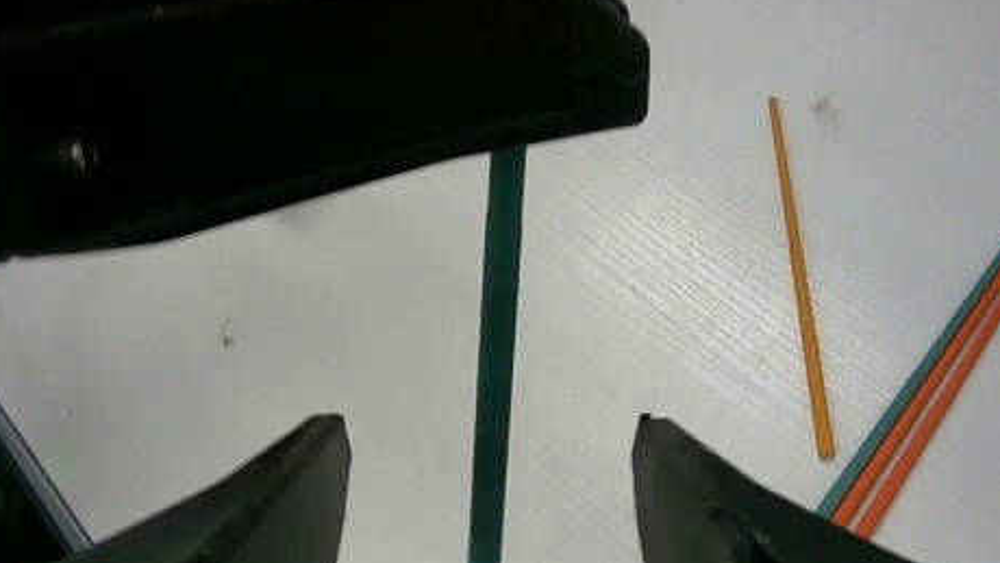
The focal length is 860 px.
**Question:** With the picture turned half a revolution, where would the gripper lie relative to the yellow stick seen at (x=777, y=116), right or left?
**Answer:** Right.

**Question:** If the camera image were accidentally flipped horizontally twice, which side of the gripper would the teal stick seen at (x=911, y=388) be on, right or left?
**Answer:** Right.

